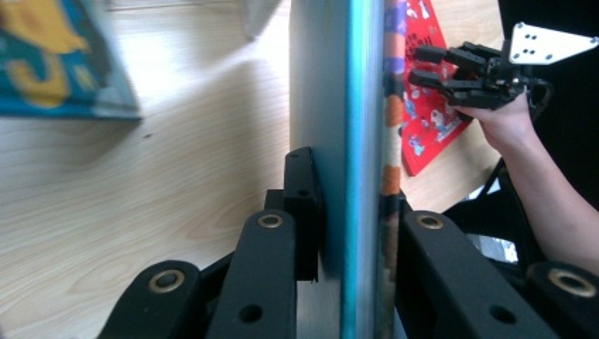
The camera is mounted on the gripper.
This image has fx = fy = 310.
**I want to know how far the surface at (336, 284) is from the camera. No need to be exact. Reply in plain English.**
I'd estimate 7 centimetres.

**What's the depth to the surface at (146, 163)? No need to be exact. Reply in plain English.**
About 28 centimetres from the camera.

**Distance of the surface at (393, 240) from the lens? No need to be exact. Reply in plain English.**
I'd say 7 centimetres.

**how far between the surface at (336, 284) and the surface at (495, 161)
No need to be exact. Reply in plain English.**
Close to 61 centimetres.

